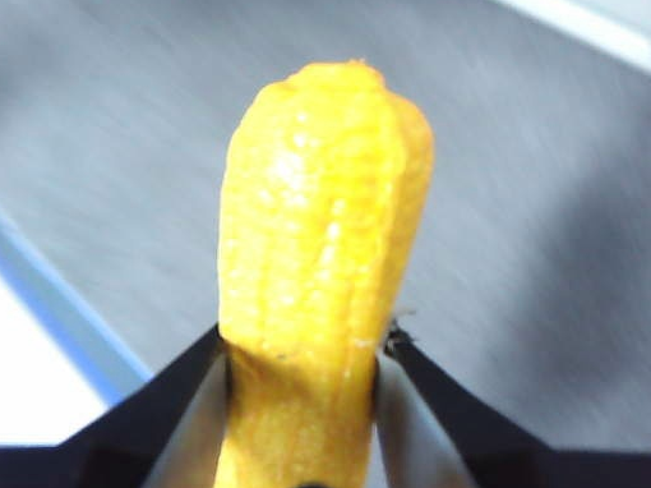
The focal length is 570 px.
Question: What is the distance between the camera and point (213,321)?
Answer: about 12 in

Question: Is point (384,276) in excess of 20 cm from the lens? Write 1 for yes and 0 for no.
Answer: 0

